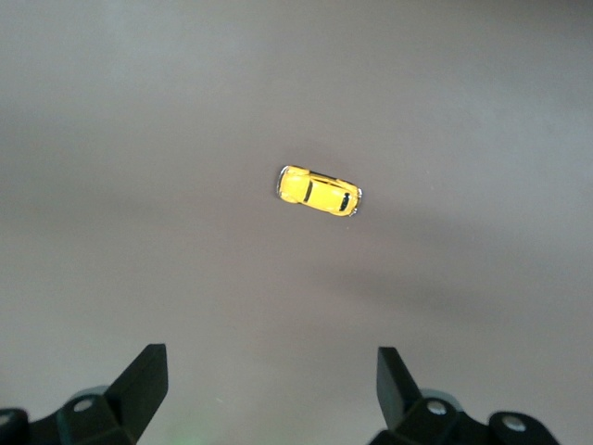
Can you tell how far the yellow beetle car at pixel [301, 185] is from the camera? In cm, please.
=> 46.7 centimetres.
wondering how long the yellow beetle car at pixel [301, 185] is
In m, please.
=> 0.113 metres.
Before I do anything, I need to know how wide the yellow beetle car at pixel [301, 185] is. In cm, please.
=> 4.8 centimetres.
